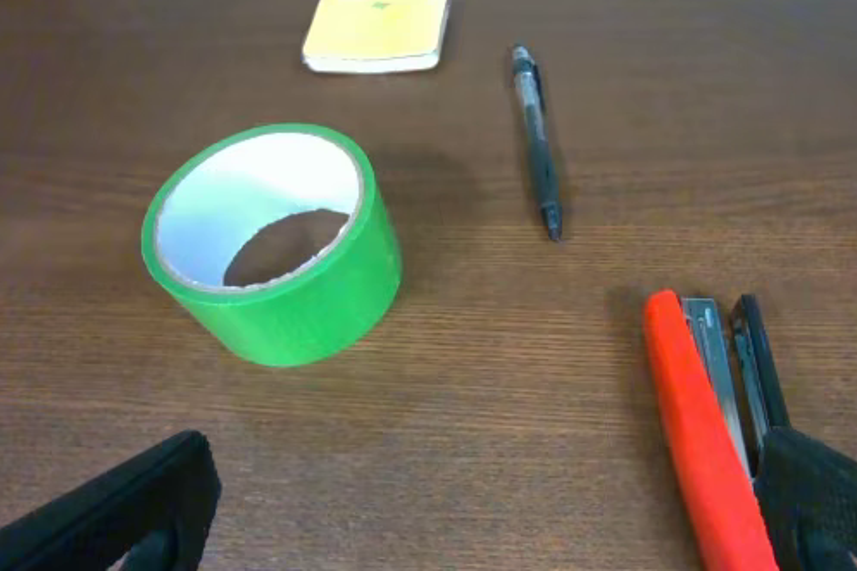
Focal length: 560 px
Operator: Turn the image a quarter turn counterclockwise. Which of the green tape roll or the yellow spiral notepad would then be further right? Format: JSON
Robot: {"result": "the green tape roll"}
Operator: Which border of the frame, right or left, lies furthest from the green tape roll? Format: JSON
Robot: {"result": "right"}
